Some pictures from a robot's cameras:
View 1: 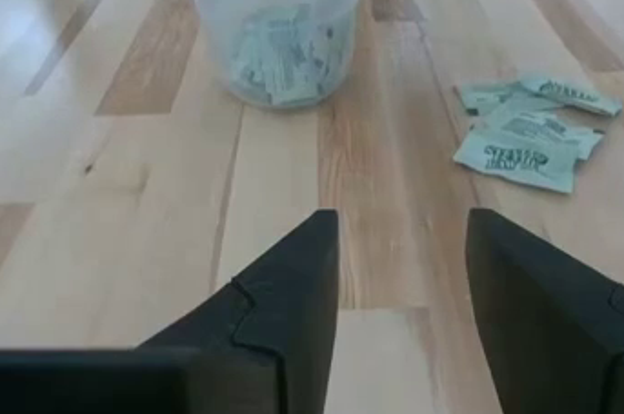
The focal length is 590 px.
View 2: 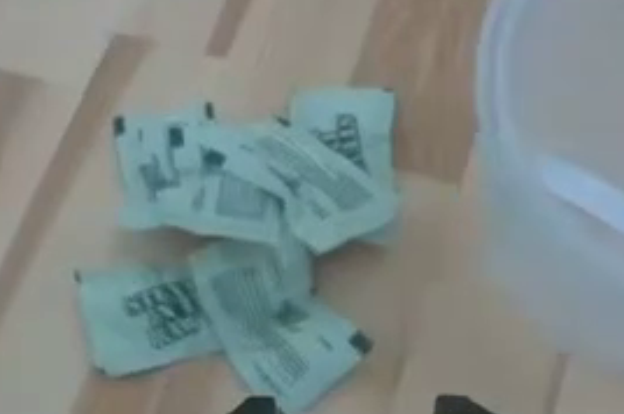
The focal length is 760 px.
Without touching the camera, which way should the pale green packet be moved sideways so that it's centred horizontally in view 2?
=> right
